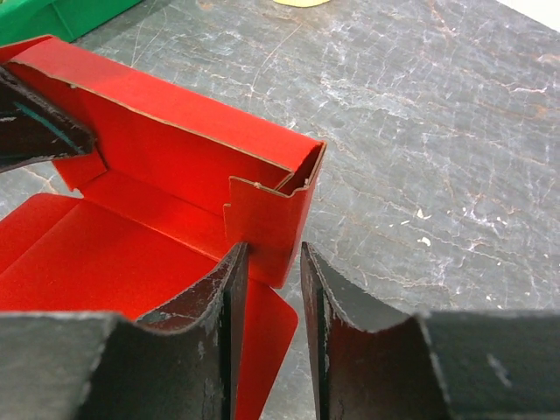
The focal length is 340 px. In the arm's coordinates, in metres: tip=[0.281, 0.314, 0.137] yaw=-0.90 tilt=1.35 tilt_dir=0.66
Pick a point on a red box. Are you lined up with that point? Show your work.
Red box: pixel (189, 177)
Where the gripper would land if lowered vertically: (273, 252)
Error right in the image ≈ -0.041 m
Error up in the image ≈ 0.037 m
Image right, in the arm's axes = (cos(yaw), sin(yaw)) = (cos(-0.90), sin(-0.90)) = (0.622, -0.783)
Image up, in the arm's axes = (-sin(yaw), cos(yaw)) = (0.783, 0.622)
Move = error right · image right + error up · image up = -0.041 · (0.622, -0.783) + 0.037 · (0.783, 0.622) = (0.003, 0.055) m
Target = tip + move = (0.281, 0.314) + (0.003, 0.055) = (0.284, 0.369) m
Distance to move = √(0.003² + 0.055²) = 0.055 m
Lined up (within 0.02 m)? 0.055 ≥ 0.02, so no
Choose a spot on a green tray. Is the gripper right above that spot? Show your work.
Green tray: pixel (26, 19)
Where the gripper would land if lowered vertically: (273, 252)
Error right in the image ≈ -0.215 m
Error up in the image ≈ 0.239 m
Image right, in the arm's axes = (cos(yaw), sin(yaw)) = (cos(-0.90), sin(-0.90)) = (0.622, -0.783)
Image up, in the arm's axes = (-sin(yaw), cos(yaw)) = (0.783, 0.622)
Move = error right · image right + error up · image up = -0.215 · (0.622, -0.783) + 0.239 · (0.783, 0.622) = (0.053, 0.317) m
Target = tip + move = (0.281, 0.314) + (0.053, 0.317) = (0.334, 0.631) m
Distance to move = √(0.053² + 0.317²) = 0.321 m
Lined up (within 0.02 m)? 0.321 ≥ 0.02, so no
